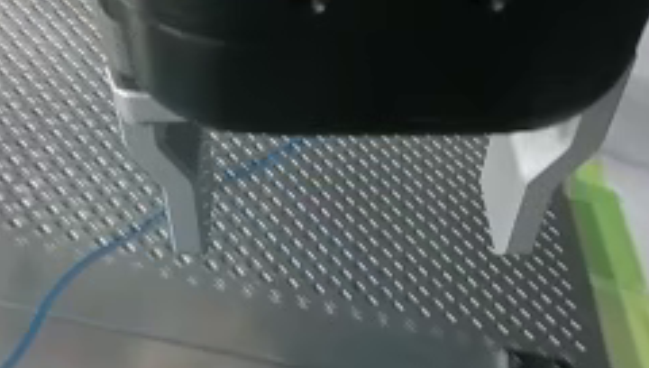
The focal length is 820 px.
Q: Less than 50 centimeters between the lens and pixel 374,182? Yes or no?
A: no
Q: Between pixel 325,217 and pixel 66,309, which is at greater depth?
A: pixel 325,217
Q: Say the depth of pixel 420,179. In cm, please. Roughly is fine. Digits only.
A: 72
Q: Could you estimate how far pixel 525,366 is from the camera? In cm, please. Roughly is fine. Digits only.
A: 59
